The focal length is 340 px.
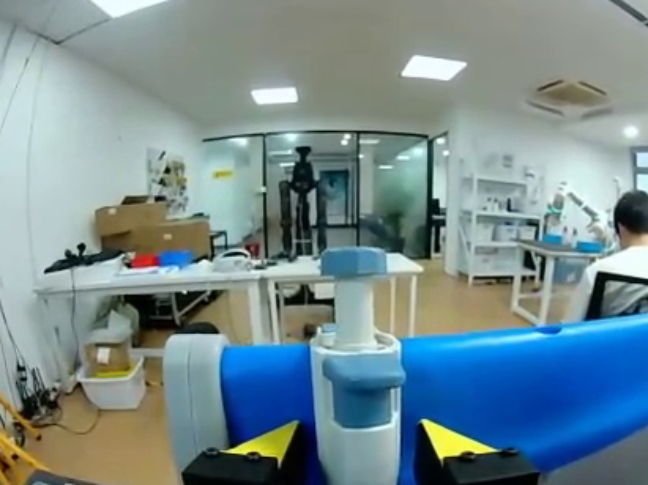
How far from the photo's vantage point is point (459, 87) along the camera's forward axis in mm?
3714

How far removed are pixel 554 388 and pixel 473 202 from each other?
4479 mm

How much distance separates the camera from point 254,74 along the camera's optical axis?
3592mm

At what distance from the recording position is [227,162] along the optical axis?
572.4cm

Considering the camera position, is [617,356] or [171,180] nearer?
[617,356]

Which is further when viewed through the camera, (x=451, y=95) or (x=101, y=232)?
(x=451, y=95)

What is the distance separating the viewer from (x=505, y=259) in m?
4.131

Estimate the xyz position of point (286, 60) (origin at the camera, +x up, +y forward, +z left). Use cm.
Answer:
(198.8, 323.7, 44.6)

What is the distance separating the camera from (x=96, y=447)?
117.7cm

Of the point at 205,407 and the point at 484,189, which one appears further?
the point at 484,189

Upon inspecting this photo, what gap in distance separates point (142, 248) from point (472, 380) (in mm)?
3096

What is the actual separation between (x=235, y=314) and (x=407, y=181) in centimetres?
388.7

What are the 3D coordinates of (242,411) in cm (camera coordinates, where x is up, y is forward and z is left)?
(-5.5, 9.9, 2.9)

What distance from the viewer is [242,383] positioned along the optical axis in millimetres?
101

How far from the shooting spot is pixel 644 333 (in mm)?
109

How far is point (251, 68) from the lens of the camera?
3.384 meters

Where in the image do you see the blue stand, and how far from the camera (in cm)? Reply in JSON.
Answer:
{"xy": [547, 394], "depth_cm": 10.2}

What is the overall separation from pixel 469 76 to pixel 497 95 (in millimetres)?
695
